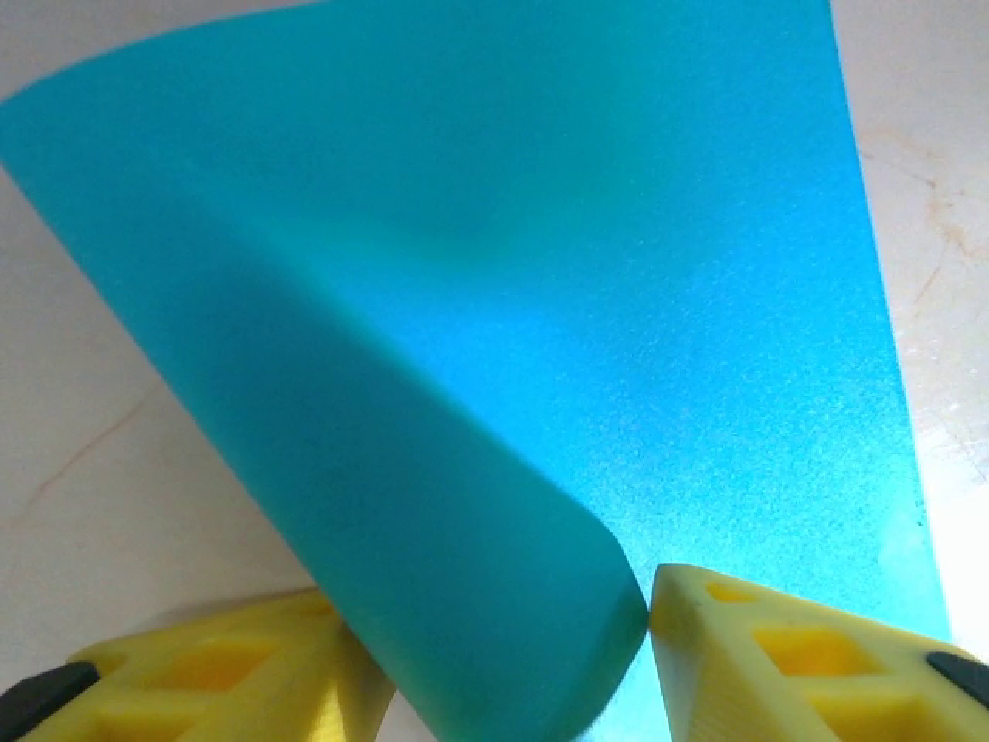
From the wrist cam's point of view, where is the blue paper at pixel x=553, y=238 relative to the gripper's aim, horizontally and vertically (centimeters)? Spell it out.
Right by one centimetre, up by five centimetres
